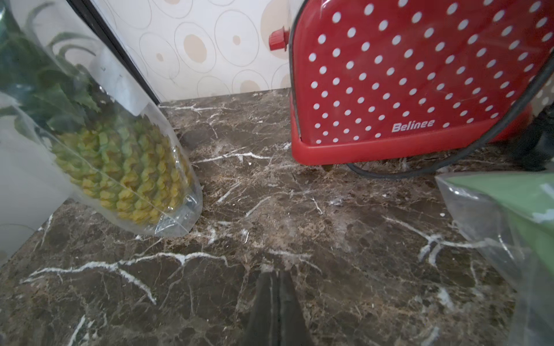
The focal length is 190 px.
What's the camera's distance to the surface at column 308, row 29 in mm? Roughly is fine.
165 mm

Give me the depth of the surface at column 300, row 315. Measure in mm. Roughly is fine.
67 mm

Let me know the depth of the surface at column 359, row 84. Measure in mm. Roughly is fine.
188 mm

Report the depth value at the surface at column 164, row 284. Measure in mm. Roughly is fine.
223 mm

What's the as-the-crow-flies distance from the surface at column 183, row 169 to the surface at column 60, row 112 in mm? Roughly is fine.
125 mm

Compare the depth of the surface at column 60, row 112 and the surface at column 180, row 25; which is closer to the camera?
the surface at column 60, row 112

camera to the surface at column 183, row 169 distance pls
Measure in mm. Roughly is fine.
261 mm

